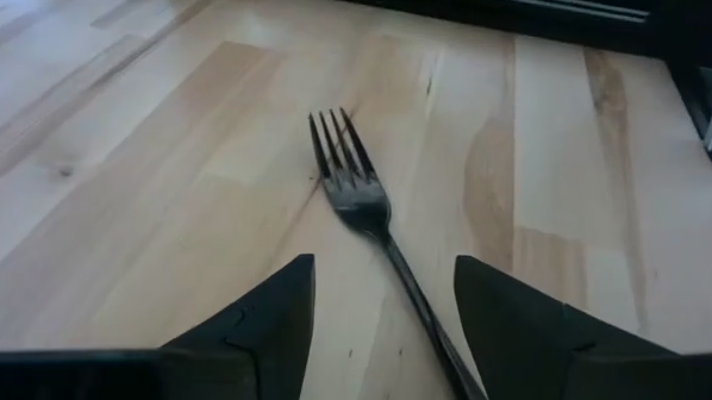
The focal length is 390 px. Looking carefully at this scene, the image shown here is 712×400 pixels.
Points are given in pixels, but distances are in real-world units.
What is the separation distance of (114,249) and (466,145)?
15.6 cm

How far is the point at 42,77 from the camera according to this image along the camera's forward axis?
7.95 inches

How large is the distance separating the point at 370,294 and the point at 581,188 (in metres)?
0.111

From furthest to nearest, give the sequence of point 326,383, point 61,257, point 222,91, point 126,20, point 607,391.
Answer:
point 126,20 → point 222,91 → point 61,257 → point 326,383 → point 607,391

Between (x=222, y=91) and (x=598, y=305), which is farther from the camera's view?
(x=222, y=91)

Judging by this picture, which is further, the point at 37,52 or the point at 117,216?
the point at 37,52

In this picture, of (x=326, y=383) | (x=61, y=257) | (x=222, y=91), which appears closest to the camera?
(x=326, y=383)

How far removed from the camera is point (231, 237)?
0.476 ft

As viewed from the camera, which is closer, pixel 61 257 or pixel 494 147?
pixel 61 257

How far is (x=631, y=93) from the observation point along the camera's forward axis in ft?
0.749

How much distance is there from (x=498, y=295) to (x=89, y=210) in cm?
15.2

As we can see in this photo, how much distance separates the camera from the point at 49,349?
11.7 cm

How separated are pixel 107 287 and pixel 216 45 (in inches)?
6.35

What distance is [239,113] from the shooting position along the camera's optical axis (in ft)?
0.631

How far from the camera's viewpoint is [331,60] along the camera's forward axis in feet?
0.753

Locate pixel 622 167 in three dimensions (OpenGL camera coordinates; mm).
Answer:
(128, 16, -185)

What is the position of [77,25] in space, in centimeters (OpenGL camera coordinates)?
(-17.6, 11.0, -23.9)

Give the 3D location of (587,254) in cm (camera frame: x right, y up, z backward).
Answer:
(9.1, -2.1, -15.1)

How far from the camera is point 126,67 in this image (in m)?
0.213

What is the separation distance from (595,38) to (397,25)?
133 millimetres

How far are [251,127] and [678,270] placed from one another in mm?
189

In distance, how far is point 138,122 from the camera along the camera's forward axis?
0.605ft

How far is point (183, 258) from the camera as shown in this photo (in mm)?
138
